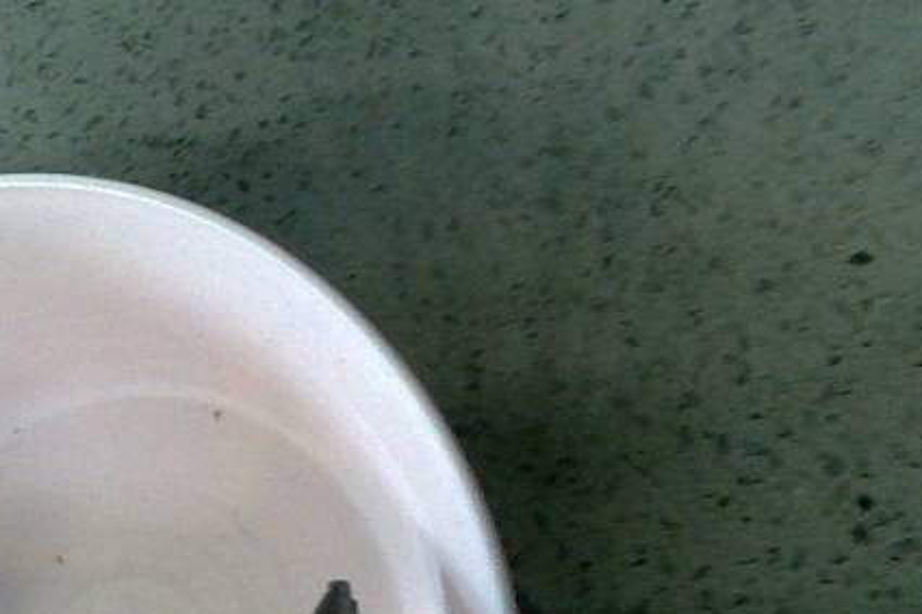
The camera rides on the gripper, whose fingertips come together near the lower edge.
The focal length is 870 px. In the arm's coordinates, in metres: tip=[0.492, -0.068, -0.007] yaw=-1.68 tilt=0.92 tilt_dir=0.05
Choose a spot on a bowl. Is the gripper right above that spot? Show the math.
Bowl: at (27, 454)
Where the gripper would land: (415, 603)
Gap right in the image ≈ -0.064 m
Gap up in the image ≈ 0.027 m
Image right, in the arm's axes = (cos(yaw), sin(yaw)) = (cos(-1.68), sin(-1.68)) = (-0.109, -0.994)
Image up, in the arm's axes = (-sin(yaw), cos(yaw)) = (0.994, -0.109)
Move = gap right × image right + gap up × image up = -0.064 × (-0.109, -0.994) + 0.027 × (0.994, -0.109) = (0.034, 0.061) m
New position = tip + move = (0.492, -0.068) + (0.034, 0.061) = (0.526, -0.007) m
Distance to move = √(0.034² + 0.061²) = 0.070 m
Lined up (within 0.02 m)? 0.070 ≥ 0.02, so no
